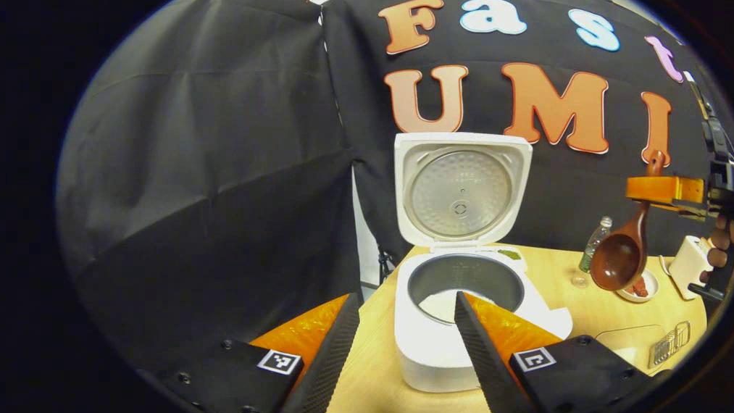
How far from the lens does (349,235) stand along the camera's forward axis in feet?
3.81

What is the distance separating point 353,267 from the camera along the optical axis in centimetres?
123.4

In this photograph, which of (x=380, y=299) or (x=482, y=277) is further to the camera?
(x=380, y=299)

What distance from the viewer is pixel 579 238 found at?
531 mm

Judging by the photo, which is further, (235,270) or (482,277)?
(235,270)

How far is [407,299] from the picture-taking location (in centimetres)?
32.6

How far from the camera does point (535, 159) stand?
0.57 m

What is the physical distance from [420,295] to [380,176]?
0.73m

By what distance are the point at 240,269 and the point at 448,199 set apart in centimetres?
60.8

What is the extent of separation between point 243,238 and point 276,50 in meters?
0.73

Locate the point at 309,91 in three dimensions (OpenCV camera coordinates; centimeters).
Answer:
(-24.0, -50.6, 79.1)

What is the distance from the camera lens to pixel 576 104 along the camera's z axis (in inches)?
15.89

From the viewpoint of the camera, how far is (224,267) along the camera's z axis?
0.55 meters

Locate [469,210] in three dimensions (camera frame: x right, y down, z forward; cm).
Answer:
(18.8, 0.8, 39.8)

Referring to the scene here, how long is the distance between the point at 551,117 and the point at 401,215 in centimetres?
57.6

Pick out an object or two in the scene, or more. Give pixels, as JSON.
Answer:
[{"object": "wooden spoon", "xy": [621, 253]}]

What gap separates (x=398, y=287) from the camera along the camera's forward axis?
0.36 m

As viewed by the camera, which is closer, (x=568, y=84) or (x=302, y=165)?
(x=568, y=84)
